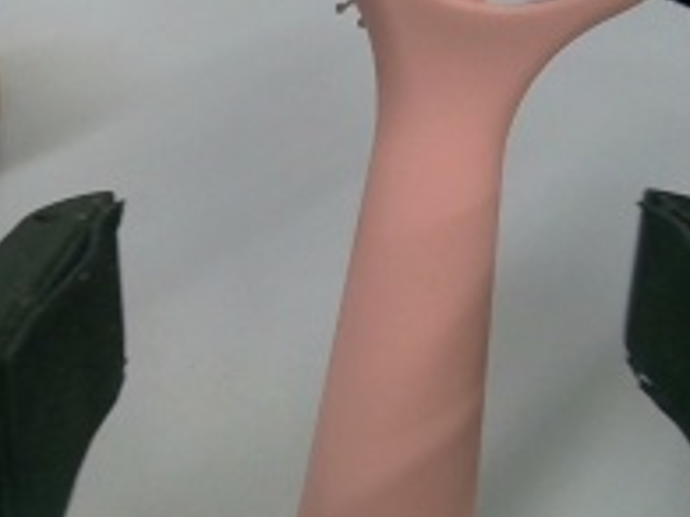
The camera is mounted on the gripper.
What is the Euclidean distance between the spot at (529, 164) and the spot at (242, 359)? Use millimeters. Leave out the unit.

138

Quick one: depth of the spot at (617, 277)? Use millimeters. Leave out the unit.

250

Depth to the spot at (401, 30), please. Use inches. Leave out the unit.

4.1

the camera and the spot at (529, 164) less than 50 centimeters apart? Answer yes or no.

yes

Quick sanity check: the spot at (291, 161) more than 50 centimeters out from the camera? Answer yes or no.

no

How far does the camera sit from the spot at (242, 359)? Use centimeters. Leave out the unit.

20.7

